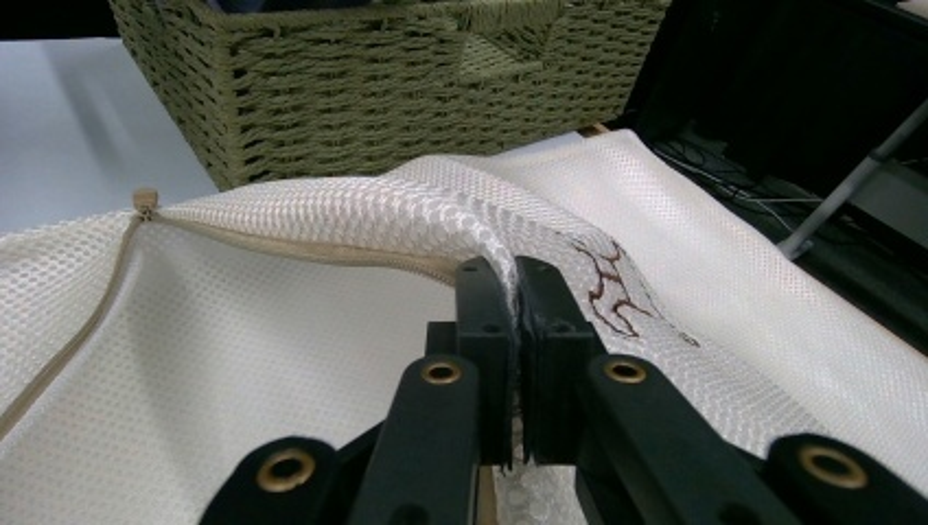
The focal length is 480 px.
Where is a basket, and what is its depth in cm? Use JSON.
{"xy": [333, 92], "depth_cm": 25.7}
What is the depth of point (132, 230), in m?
0.213
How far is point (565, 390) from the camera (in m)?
0.077
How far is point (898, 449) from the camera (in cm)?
26.9
